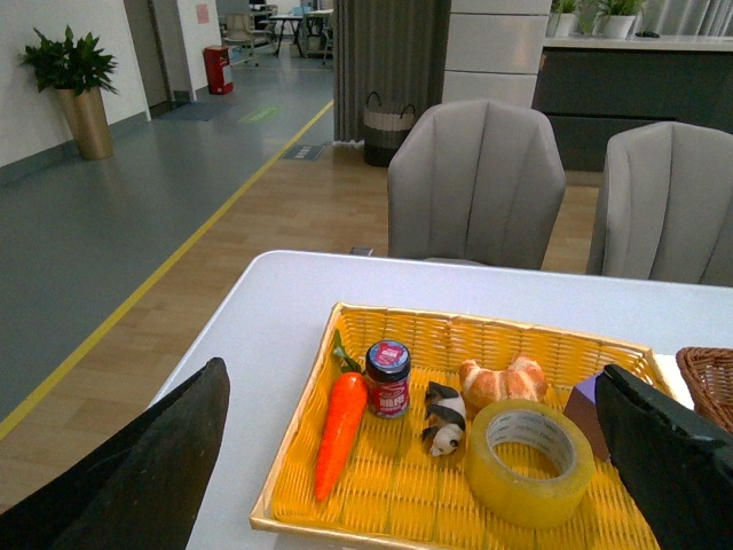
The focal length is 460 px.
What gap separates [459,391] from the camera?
1.766ft

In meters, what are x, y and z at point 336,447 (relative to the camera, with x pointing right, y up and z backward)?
(-0.029, -0.163, -0.447)

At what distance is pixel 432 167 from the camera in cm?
104.2

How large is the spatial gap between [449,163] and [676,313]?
0.542 meters

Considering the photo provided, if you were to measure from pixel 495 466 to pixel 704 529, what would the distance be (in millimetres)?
357

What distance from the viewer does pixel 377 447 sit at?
47.6 centimetres

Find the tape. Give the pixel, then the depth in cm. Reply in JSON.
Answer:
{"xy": [529, 461], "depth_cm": 46.5}

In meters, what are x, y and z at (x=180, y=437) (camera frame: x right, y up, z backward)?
(-0.032, -0.027, -0.078)

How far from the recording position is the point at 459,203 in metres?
1.061

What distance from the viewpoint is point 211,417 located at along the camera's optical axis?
9.0cm

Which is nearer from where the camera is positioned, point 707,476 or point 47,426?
point 707,476

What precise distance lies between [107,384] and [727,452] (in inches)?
69.48

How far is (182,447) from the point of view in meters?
0.079

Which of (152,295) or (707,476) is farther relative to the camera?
(152,295)

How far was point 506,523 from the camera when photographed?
0.410 m

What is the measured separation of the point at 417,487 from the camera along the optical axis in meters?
0.439

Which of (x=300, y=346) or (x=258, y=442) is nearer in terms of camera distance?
(x=258, y=442)

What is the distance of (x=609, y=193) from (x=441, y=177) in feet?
1.159
